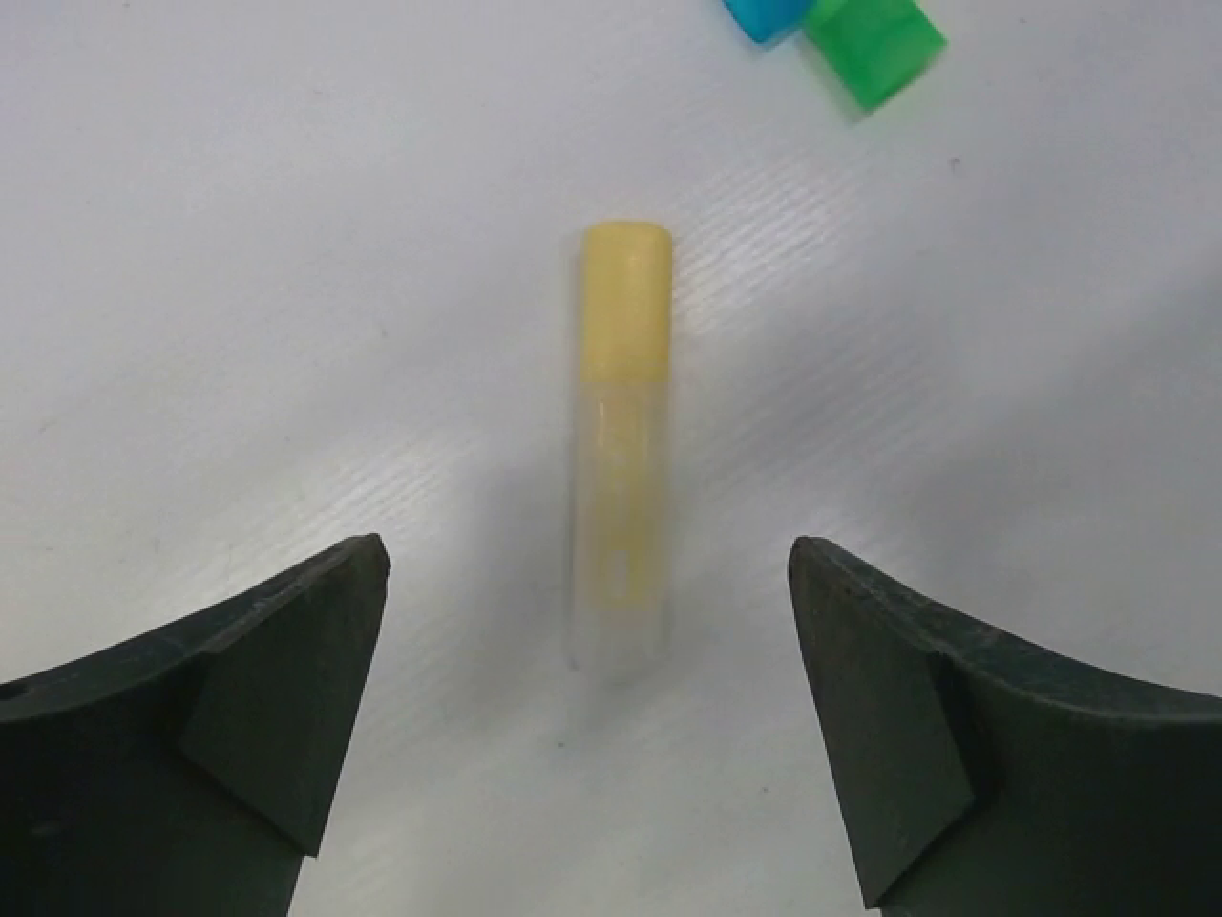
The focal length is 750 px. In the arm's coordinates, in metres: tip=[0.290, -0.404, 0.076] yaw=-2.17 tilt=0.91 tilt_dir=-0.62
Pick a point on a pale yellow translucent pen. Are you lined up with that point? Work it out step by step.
Pale yellow translucent pen: pixel (621, 558)
Going straight down, the gripper lands at: (589, 534)
Error right in the image ≈ 0.009 m
Error up in the image ≈ -0.007 m
Image right, in the arm's axes = (cos(yaw), sin(yaw)) = (cos(-2.17), sin(-2.17)) = (-0.564, -0.826)
Image up, in the arm's axes = (-sin(yaw), cos(yaw)) = (0.826, -0.564)
Move = error right × image right + error up × image up = 0.009 × (-0.564, -0.826) + (-0.007) × (0.826, -0.564) = (-0.011, -0.003) m
New position = tip + move = (0.290, -0.404) + (-0.011, -0.003) = (0.279, -0.407) m
Length of the move = √((-0.011)² + (-0.003)²) = 0.011 m
Lined up (within 0.02 m)? 0.011 < 0.02, so yes
